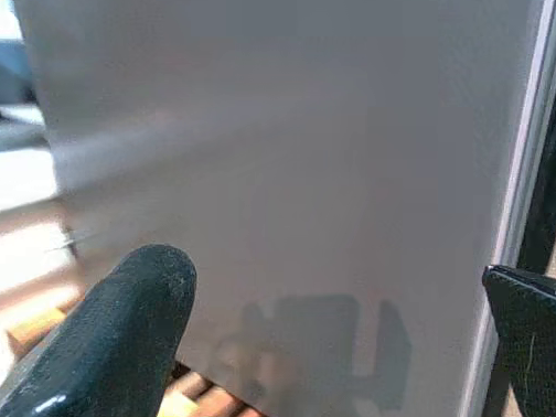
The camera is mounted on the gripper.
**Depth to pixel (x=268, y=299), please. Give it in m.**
About 0.291 meters.

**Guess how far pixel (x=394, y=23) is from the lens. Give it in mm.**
About 175 millimeters.

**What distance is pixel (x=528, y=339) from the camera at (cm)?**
About 8.0 centimeters.

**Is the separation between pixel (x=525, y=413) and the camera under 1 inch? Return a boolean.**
False

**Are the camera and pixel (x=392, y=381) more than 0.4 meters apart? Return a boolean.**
False

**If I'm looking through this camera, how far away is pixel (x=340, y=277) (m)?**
About 0.241 meters.

